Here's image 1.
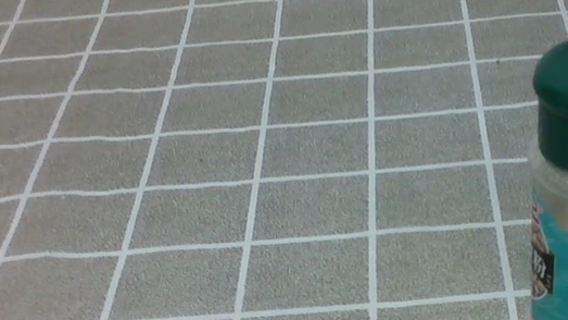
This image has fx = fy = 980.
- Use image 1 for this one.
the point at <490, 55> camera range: 0.467 m
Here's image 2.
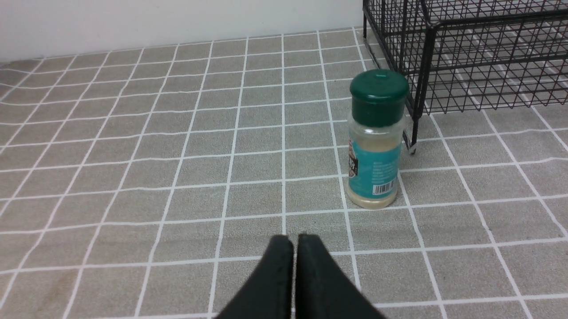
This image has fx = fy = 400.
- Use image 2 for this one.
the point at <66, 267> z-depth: 0.291 m
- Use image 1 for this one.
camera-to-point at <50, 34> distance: 0.542 m
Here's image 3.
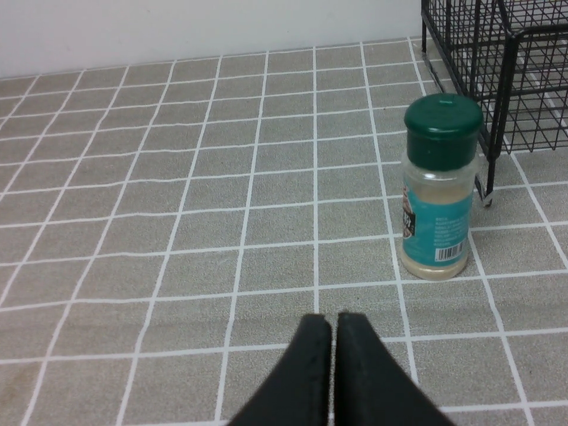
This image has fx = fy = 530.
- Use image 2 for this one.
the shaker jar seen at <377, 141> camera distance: 0.269 m
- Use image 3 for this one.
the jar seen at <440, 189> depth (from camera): 0.264 m
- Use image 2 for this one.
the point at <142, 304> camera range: 0.264 m
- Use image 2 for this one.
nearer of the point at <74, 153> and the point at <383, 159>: The point at <383, 159>
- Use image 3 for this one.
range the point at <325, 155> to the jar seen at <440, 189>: 0.162 m
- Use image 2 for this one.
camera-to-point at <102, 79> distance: 0.503 m
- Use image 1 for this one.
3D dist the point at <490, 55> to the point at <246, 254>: 0.171 m
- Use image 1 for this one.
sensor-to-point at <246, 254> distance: 0.371 m
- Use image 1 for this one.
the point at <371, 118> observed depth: 0.435 m
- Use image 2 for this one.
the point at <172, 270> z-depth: 0.282 m
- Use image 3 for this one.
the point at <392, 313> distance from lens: 0.290 m
